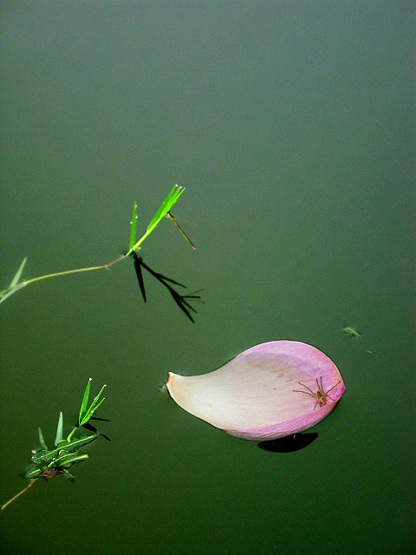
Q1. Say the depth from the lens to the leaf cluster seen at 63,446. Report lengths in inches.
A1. 15.3in.

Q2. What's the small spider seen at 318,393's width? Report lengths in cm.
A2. 2.0cm.

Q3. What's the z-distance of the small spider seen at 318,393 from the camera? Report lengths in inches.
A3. 16.0in.

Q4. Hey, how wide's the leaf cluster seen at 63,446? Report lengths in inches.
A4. 1.3in.

